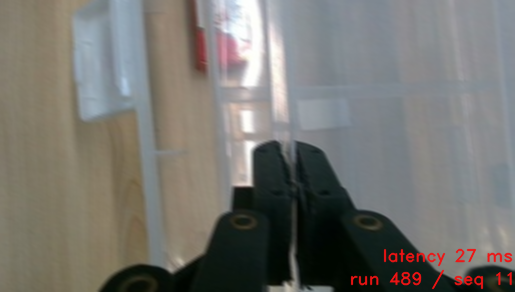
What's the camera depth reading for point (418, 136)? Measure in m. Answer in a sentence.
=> In camera coordinates, point (418, 136) has a depth of 0.22 m.
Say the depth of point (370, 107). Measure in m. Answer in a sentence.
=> The distance from the camera to point (370, 107) is 0.21 m.
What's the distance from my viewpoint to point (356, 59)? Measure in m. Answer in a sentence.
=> In camera coordinates, point (356, 59) has a depth of 0.21 m.
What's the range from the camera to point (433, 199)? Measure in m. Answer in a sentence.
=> The camera is separated from point (433, 199) by 0.23 m.
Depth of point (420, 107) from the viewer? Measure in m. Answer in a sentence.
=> The estimated depth of point (420, 107) from the camera is 0.22 m.
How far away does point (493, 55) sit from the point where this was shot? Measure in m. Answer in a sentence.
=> The depth of point (493, 55) is 0.24 m.
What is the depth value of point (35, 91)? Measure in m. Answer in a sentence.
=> From the lens, point (35, 91) is about 0.24 m away.
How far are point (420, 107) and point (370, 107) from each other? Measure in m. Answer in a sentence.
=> The estimated distance from point (370, 107) to point (420, 107) is 0.04 m.
